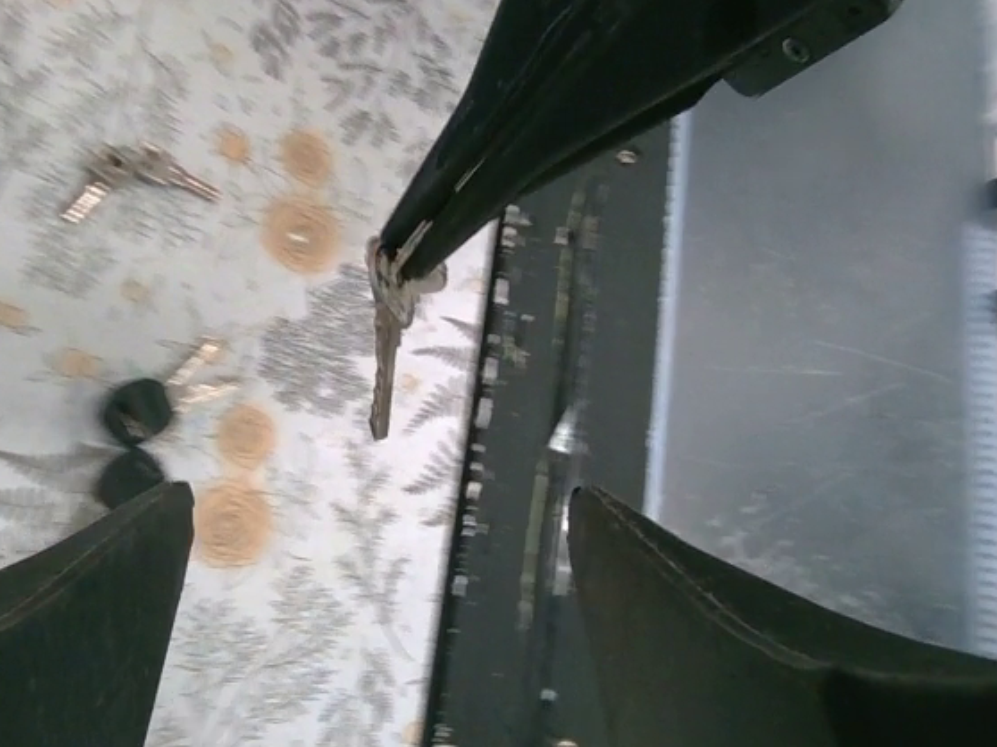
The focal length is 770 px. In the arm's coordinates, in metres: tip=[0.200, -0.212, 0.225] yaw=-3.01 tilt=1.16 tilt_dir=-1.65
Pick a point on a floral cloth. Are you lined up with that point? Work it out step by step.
Floral cloth: pixel (284, 70)
Spot straight below the gripper: (178, 548)
Offset right in the picture ~ 0.034 m
Offset up in the picture ~ 0.243 m
Picture right, in the arm's axes = (cos(yaw), sin(yaw)) = (cos(-3.01), sin(-3.01)) = (-0.991, -0.131)
Picture up, in the arm's axes = (-sin(yaw), cos(yaw)) = (0.131, -0.991)
Move = offset right * picture right + offset up * picture up = 0.034 * (-0.991, -0.131) + 0.243 * (0.131, -0.991) = (-0.002, -0.245) m
New position = tip + move = (0.200, -0.212) + (-0.002, -0.245) = (0.198, -0.457) m
Length of the move = sqrt((-0.002)**2 + (-0.245)**2) = 0.245 m
Lined up (within 0.02 m)? 0.245 >= 0.02, so no
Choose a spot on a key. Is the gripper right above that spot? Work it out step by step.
Key: pixel (111, 168)
Spot straight below the gripper: (178, 548)
Offset right in the picture ~ -0.044 m
Offset up in the picture ~ 0.167 m
Picture right, in the arm's axes = (cos(yaw), sin(yaw)) = (cos(-3.01), sin(-3.01)) = (-0.991, -0.131)
Picture up, in the arm's axes = (-sin(yaw), cos(yaw)) = (0.131, -0.991)
Move = offset right * picture right + offset up * picture up = -0.044 * (-0.991, -0.131) + 0.167 * (0.131, -0.991) = (0.065, -0.160) m
New position = tip + move = (0.200, -0.212) + (0.065, -0.160) = (0.265, -0.372) m
Length of the move = sqrt(0.065**2 + (-0.160)**2) = 0.173 m
Lined up (within 0.02 m)? 0.173 >= 0.02, so no
